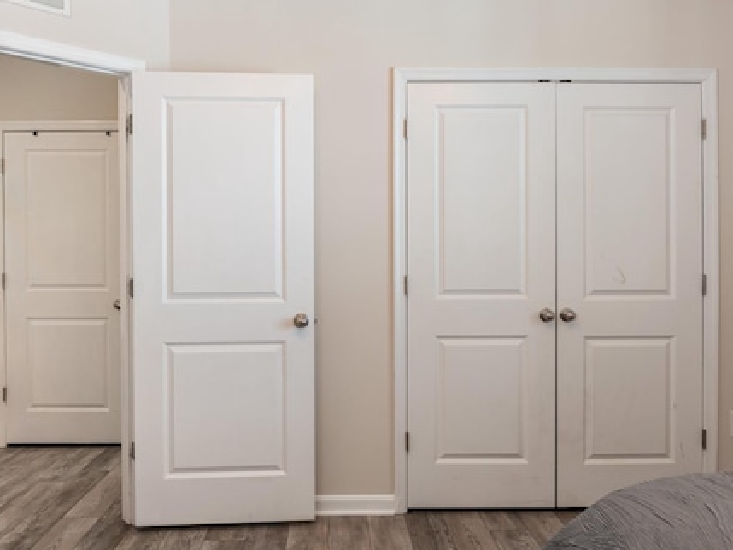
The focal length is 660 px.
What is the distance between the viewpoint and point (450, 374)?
122 inches

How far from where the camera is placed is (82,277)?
406 cm

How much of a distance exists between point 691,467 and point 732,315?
29.0 inches

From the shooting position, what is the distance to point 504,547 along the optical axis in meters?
2.74

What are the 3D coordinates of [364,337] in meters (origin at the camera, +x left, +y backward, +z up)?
(0.01, -3.08, -0.29)

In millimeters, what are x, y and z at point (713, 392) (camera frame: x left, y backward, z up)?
(-1610, -3148, -543)

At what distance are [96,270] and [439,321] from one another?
2.27 m

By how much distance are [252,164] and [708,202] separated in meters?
2.11

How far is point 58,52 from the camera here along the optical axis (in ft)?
8.59

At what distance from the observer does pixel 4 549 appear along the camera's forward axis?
264cm

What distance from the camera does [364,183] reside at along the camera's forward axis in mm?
3047

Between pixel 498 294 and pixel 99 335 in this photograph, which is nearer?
pixel 498 294

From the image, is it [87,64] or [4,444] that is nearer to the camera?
[87,64]

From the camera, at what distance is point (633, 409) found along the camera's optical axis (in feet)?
10.3

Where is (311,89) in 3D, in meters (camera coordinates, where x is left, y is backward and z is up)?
(0.24, -2.88, 0.82)

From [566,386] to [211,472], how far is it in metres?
1.67

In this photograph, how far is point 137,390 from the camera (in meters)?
2.85

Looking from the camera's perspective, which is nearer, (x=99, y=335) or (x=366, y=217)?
(x=366, y=217)

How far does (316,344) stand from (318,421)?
36 cm

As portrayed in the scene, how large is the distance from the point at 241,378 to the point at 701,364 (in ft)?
6.98

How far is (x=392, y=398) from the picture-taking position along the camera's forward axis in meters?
3.09
